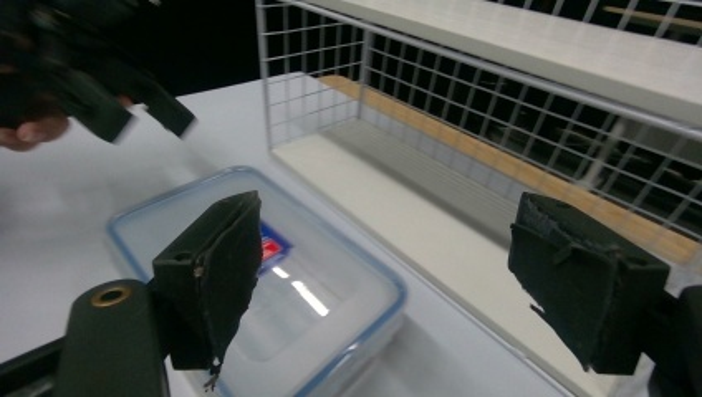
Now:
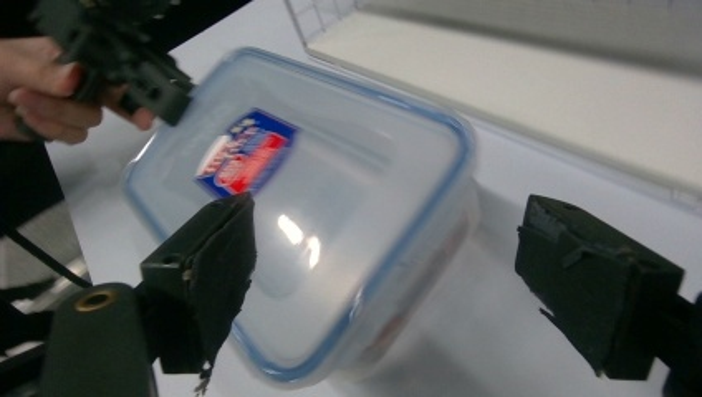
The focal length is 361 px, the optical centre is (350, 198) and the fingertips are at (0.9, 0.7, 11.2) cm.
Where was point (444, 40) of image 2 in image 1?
[383, 183]
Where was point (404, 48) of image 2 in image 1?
[352, 180]
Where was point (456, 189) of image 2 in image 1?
[394, 317]
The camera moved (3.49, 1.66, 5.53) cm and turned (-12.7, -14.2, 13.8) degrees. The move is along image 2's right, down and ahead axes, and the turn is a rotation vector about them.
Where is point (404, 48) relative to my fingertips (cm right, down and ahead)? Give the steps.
In image 1: (352, 180)
Lens distortion: small
With the camera's turn undone = (352, 180) rotated by (12.7, 14.2, -13.8) degrees = (430, 85)
Disparity in y = 85 − 48 = 37 px
Pixels from centre = 85 − 198 = -113 px
Depth = (focal length × move down − pixels from centre × move ahead) ÷ disparity = (361 × 1.66 − (-113) × 5.53) ÷ 37 = (599.26 − (-624.89)) ÷ 37 = 1224.15 ÷ 37 = 33.1 cm
Right of the camera = (x − centre x) × depth ÷ focal length = (404 − 350) × 33.1 ÷ 361 = 5.0 cm
Down from the camera = (y − centre y) × depth ÷ focal length = (48 − 198) × 33.1 ÷ 361 = -13.8 cm
Offset = (right, down, depth) − fingertips = (5.0, -13.8, 33.1) − (0.9, 0.7, 11.2) = (4.1, -14.5, 21.9) cm
Between the fingers? no
